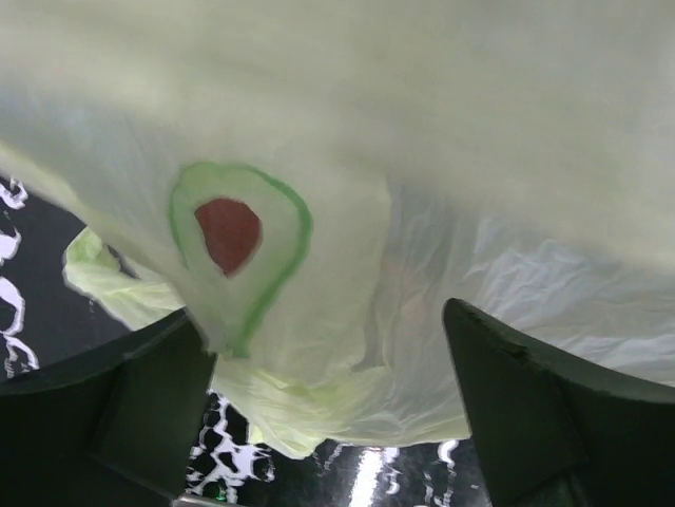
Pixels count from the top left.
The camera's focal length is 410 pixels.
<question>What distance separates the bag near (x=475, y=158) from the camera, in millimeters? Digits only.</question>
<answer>194</answer>
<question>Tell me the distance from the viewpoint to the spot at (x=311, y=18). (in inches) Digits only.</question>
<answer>7.2</answer>
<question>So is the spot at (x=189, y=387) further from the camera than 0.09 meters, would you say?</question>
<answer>Yes.</answer>
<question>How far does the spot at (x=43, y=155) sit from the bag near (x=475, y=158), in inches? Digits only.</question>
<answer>8.3</answer>
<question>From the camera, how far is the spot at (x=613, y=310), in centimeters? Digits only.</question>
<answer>20.1</answer>
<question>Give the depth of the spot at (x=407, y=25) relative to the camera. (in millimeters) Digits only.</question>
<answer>183</answer>
